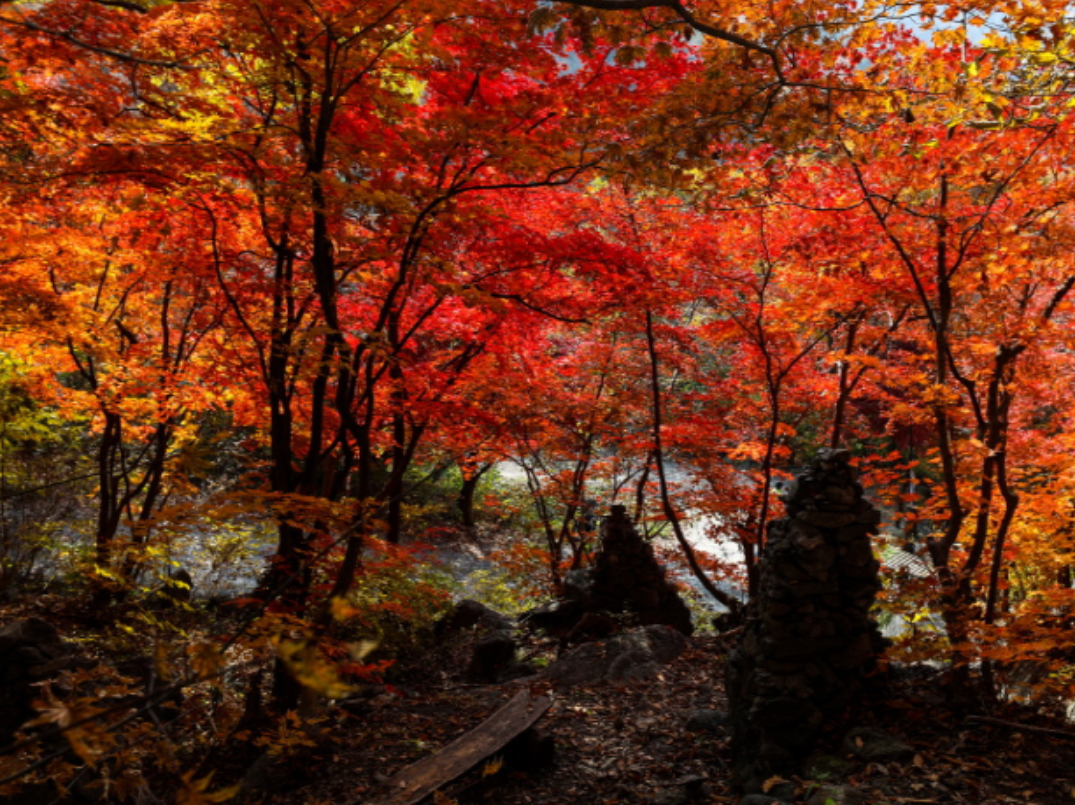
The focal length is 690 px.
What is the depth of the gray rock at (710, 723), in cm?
593.8
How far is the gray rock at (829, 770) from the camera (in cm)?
460.9
